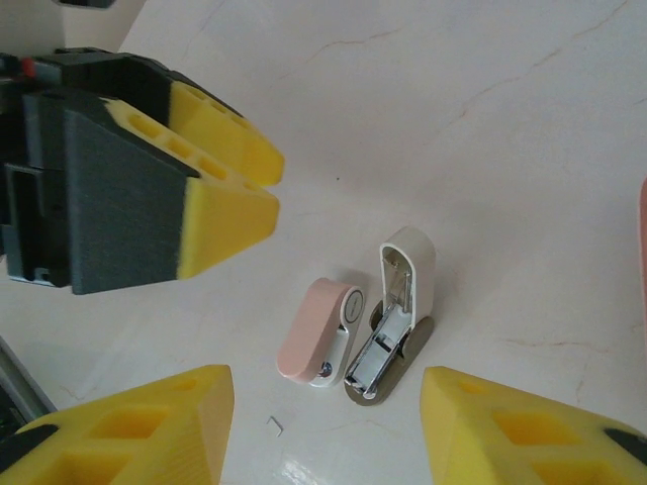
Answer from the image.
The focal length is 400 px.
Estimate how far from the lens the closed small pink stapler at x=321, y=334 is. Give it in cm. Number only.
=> 22.3
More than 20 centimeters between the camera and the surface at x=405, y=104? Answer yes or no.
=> Yes
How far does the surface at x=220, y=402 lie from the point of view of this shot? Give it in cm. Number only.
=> 8.4
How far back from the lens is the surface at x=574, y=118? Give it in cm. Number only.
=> 22.8
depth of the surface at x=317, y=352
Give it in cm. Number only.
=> 22.2
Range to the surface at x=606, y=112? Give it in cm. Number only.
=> 22.1
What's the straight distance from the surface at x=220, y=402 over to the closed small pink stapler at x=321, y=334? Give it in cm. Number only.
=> 14.2
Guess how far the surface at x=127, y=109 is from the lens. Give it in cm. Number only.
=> 11.9
